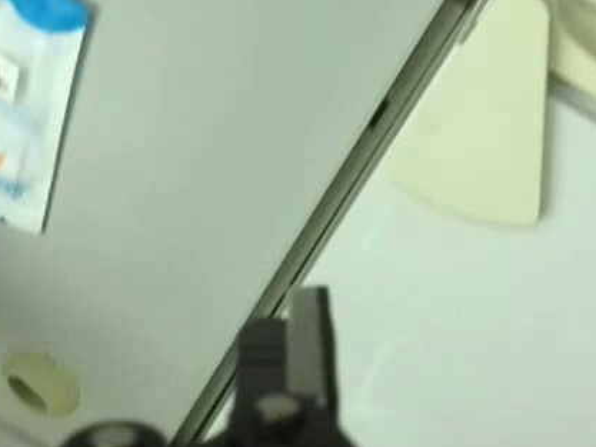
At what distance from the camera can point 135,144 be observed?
0.74m

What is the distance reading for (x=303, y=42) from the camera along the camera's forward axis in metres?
0.66

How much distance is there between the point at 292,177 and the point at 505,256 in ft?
0.77

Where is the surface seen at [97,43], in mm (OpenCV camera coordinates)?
(-135, -121, 710)

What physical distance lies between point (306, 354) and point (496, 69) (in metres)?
0.32

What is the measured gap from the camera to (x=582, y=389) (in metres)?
0.52

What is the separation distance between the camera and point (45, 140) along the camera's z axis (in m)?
0.76

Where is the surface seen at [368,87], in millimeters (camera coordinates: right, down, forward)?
(44, -86, 663)

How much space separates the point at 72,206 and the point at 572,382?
408 millimetres

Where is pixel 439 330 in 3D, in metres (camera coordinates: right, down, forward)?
(0.073, 0.055, 0.536)

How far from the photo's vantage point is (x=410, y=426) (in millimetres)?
569

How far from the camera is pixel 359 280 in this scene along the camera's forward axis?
54.1 cm

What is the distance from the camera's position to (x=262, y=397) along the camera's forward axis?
12.7cm

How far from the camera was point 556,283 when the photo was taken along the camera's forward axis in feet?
1.65

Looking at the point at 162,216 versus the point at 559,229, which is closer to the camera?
the point at 559,229

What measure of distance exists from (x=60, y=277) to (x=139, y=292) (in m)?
0.07

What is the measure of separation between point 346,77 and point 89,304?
290mm

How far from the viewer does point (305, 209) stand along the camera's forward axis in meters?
0.72

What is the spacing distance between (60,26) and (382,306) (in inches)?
12.44
